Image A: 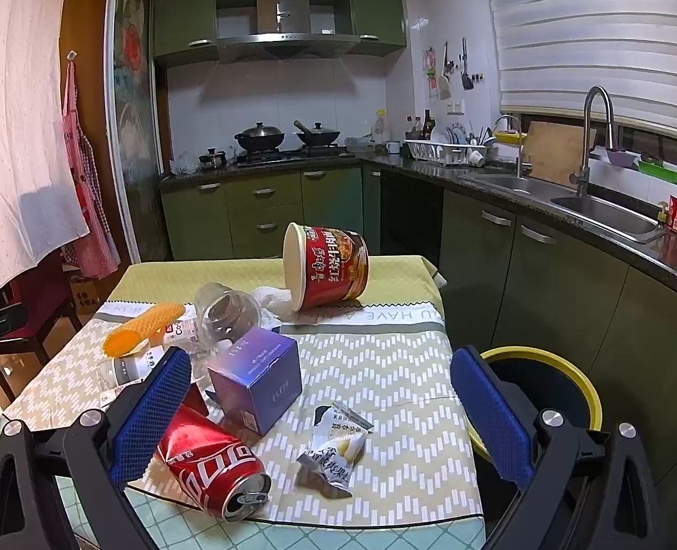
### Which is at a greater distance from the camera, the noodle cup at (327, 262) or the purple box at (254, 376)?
noodle cup

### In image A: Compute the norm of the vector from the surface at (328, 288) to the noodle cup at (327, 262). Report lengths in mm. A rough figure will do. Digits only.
38

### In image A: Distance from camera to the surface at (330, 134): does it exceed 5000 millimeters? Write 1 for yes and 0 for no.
0

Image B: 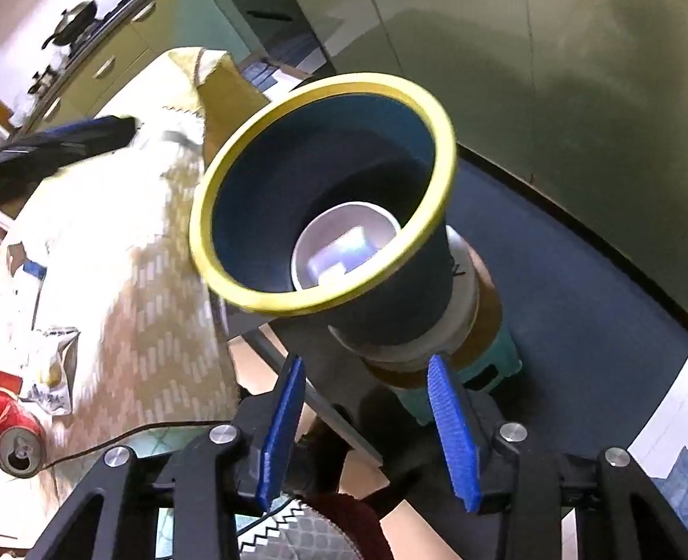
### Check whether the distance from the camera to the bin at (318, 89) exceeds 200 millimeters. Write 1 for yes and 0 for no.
1

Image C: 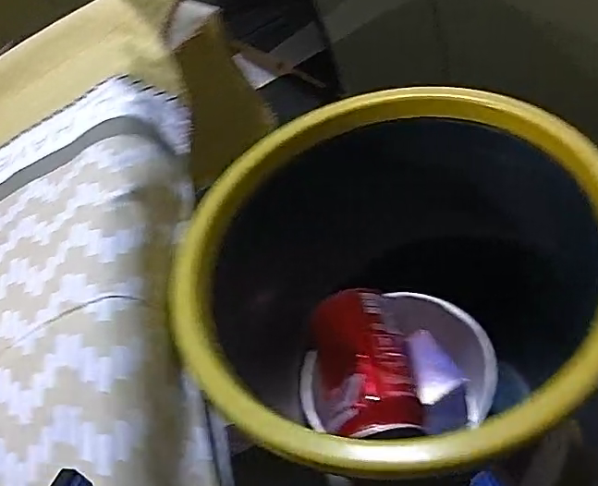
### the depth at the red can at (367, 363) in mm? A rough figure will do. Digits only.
319

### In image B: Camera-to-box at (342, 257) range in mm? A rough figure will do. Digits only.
412

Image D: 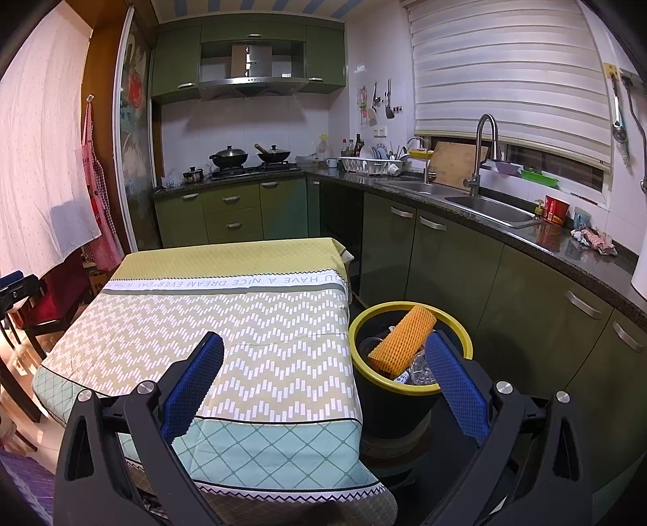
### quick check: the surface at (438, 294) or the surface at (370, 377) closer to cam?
surface at (370, 377)

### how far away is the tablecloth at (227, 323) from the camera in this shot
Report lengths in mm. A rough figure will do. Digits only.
382

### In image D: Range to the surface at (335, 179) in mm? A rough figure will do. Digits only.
1497

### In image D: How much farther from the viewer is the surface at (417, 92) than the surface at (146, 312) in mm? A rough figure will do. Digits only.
968

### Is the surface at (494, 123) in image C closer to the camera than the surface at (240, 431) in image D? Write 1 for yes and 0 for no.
0

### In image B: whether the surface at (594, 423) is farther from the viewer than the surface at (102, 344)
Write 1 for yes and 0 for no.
1

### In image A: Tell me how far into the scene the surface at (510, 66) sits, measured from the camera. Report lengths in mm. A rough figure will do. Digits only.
1242

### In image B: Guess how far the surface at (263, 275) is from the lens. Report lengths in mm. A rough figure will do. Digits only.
358

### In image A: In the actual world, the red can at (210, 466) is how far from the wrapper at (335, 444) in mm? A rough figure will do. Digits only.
105

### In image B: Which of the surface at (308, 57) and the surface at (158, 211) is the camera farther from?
surface at (308, 57)

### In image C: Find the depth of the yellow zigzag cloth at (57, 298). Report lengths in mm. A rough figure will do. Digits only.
240

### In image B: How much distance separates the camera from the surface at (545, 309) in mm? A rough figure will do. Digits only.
770

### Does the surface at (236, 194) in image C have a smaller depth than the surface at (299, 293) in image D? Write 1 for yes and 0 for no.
1

